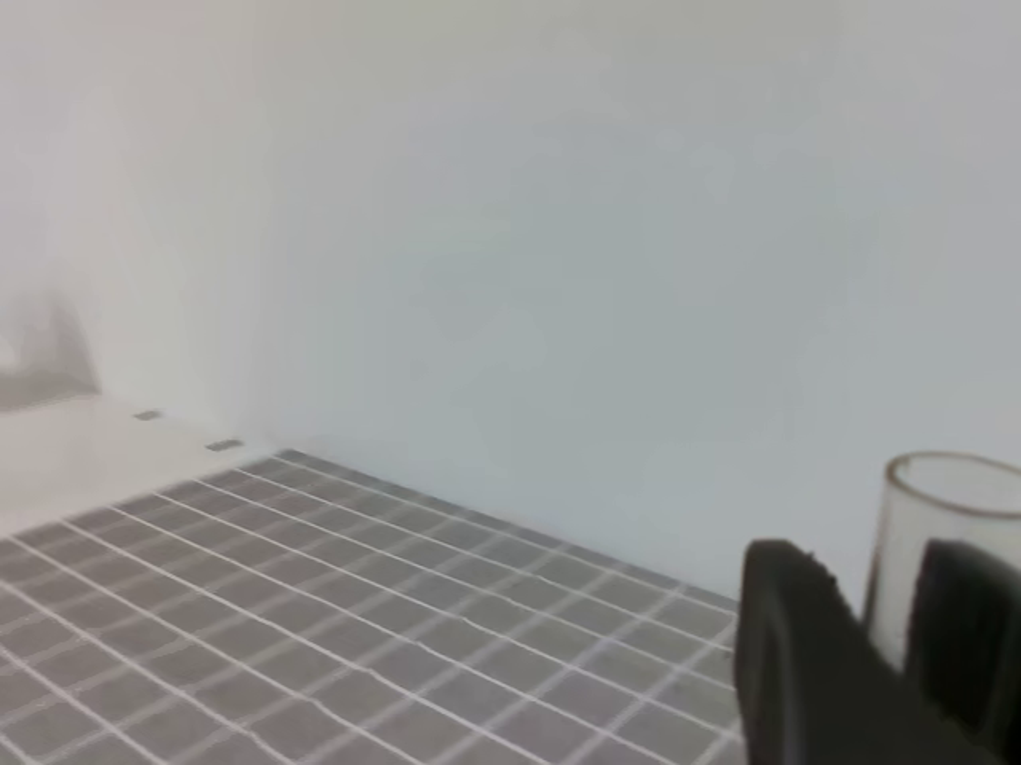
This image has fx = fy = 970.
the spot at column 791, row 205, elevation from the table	24.9 cm
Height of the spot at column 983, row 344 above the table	18.4 cm
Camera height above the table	27.9 cm
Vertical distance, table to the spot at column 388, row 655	0.0 cm
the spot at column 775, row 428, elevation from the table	11.7 cm
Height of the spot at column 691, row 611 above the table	0.0 cm
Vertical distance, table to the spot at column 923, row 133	28.7 cm
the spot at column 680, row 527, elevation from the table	3.5 cm
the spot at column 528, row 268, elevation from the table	19.7 cm
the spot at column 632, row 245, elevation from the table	21.9 cm
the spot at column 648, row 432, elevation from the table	9.7 cm
